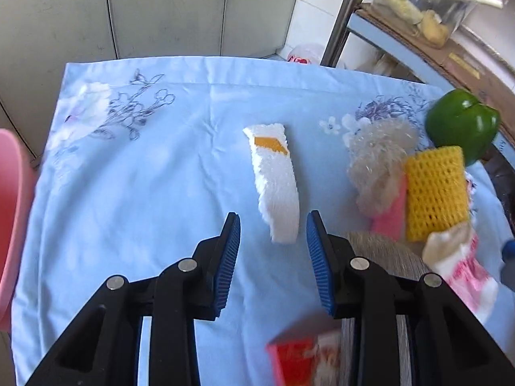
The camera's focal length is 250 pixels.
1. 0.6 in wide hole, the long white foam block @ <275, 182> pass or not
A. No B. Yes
A
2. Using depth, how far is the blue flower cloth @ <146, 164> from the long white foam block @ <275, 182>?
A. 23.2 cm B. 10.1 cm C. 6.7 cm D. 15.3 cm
B
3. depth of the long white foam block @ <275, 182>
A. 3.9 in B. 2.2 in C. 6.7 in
C
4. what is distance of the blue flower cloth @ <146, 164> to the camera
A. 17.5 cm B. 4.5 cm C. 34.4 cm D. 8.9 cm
A
